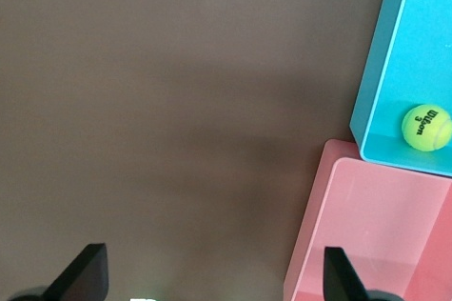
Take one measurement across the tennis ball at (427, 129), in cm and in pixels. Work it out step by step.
Actual size ≈ 6.9 cm
Edges: (427, 104), (427, 151)
Size in the image = 151 − 104 = 47 px
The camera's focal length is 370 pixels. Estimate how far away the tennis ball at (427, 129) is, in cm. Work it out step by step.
Depth = focal length × actual size / size in the image = 370 × 6.9 / 47 = 54.3 cm
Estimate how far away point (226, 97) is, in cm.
56.8
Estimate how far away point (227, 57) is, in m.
0.550
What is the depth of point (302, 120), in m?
0.576
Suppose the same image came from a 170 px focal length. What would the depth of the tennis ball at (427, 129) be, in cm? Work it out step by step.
Depth = focal length × actual size / size in the image = 170 × 6.9 / 47 = 25.0 cm
